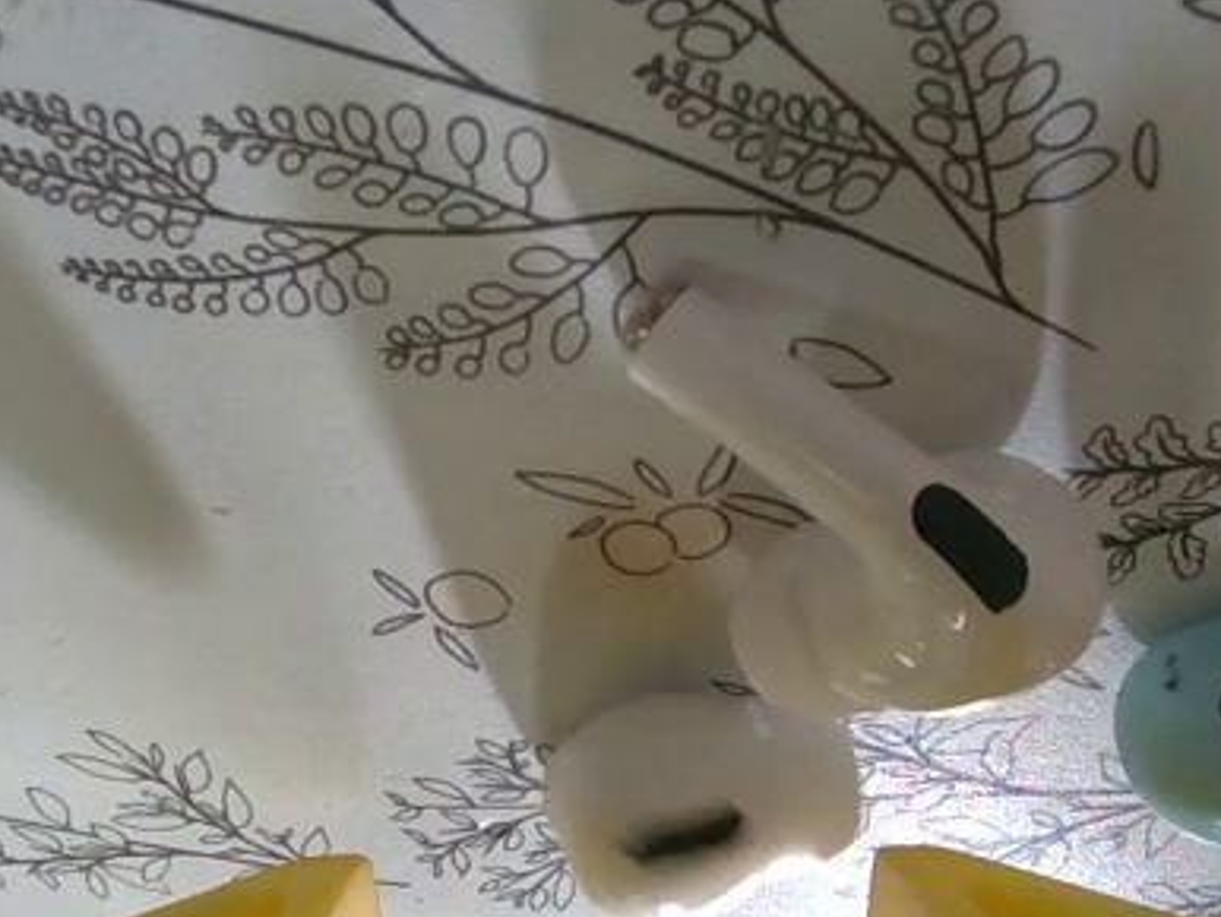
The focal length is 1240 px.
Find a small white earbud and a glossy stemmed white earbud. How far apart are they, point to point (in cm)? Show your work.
Small white earbud: pixel (681, 795), depth ≈ 8.8 cm
Glossy stemmed white earbud: pixel (941, 583), depth ≈ 6.4 cm
Gap across the image ≈ 2.2 cm
Depth gap = 8.8 - 6.4 = 2.4 cm
Distance = √(gap across the image² + depth gap²) = √(2.2² + 2.4²) = 3.3 cm
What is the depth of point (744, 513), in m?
0.081
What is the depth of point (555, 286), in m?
0.071
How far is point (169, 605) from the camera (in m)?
0.087
